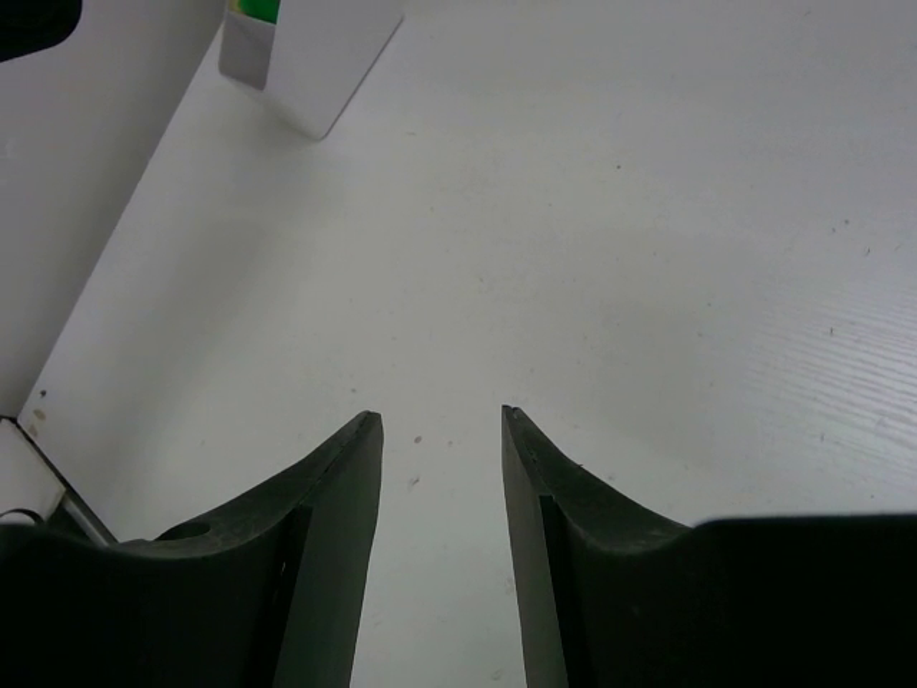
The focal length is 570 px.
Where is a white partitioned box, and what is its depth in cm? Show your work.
Position in the image: (304, 63)
Edge pixels: (219, 69), (368, 69)
Size in pixels = 368 - 219 = 149 px
Actual size ≈ 13.2 cm
Depth = focal length * actual size / size in pixels = 570 * 13.2 / 149 = 50.5 cm
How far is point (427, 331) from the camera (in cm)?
39.3
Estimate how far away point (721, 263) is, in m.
0.306
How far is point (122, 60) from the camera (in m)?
0.680
